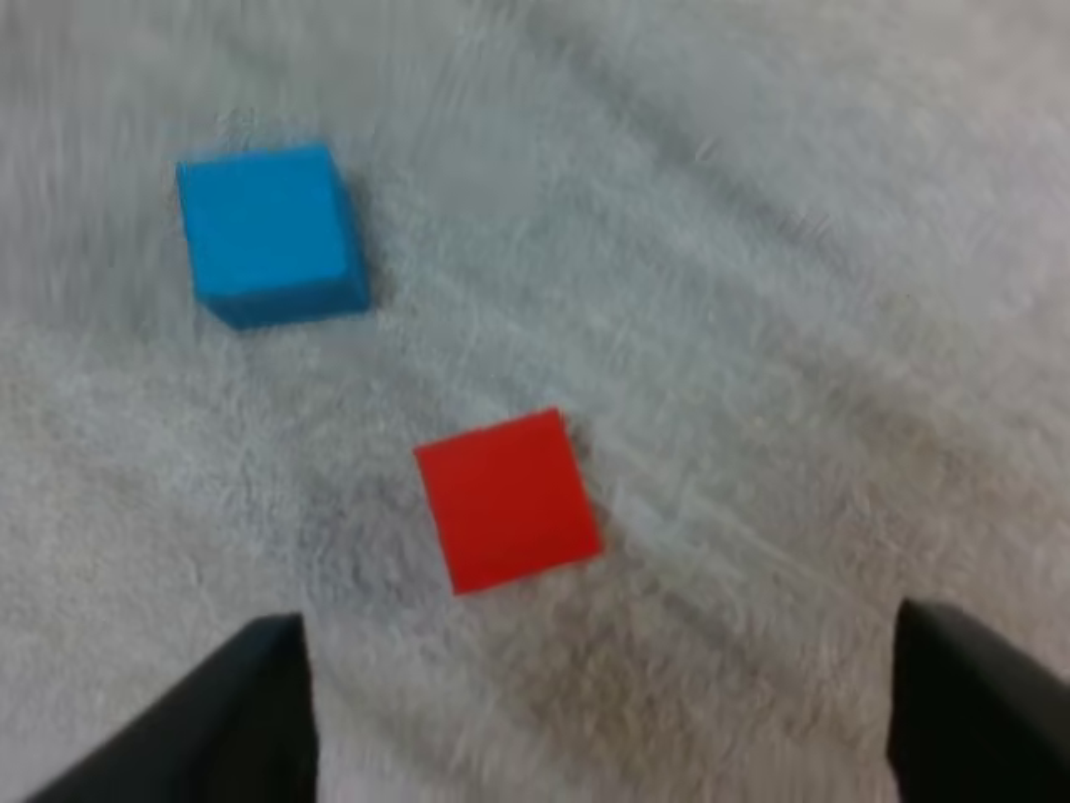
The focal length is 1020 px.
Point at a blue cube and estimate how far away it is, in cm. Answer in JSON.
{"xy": [270, 231], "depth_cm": 26.0}
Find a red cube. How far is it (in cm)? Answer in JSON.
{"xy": [505, 499], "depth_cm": 28.1}
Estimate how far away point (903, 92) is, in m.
0.312
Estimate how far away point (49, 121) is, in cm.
29.5
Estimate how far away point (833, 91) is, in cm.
31.1
